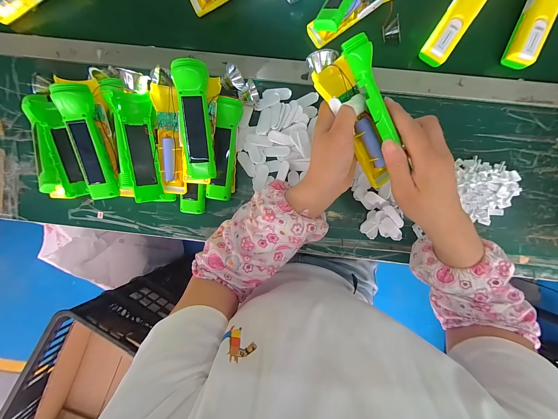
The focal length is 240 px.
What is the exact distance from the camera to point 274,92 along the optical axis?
0.414 m

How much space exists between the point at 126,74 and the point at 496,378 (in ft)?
1.860

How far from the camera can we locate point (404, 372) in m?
0.224

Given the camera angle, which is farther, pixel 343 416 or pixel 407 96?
pixel 407 96

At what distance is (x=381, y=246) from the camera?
430 mm

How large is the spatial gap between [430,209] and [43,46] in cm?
65.8

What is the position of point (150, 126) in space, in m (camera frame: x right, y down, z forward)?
(-0.197, -0.126, 0.359)

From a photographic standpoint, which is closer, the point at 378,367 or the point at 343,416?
the point at 343,416

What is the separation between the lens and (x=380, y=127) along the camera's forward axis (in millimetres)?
260

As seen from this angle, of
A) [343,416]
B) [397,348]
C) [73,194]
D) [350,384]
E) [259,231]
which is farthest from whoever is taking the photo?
[73,194]

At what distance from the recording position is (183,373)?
0.204 meters

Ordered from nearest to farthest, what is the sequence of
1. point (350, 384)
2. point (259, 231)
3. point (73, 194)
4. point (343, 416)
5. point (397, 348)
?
point (343, 416)
point (350, 384)
point (397, 348)
point (259, 231)
point (73, 194)

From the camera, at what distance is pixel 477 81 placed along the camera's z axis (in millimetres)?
410

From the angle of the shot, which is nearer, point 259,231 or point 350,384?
point 350,384

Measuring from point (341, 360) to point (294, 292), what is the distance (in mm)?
112

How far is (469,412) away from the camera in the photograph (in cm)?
19.1

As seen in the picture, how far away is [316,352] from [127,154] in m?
0.361

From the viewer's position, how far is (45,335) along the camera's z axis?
0.534 m

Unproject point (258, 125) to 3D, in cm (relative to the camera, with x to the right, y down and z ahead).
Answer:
(-3.6, -14.5, 41.0)

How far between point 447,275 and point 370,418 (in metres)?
0.201

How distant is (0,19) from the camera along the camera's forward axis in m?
0.411

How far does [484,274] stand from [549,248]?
10.59 inches

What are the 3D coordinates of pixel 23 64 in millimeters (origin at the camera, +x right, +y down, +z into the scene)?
(-471, -267, 434)
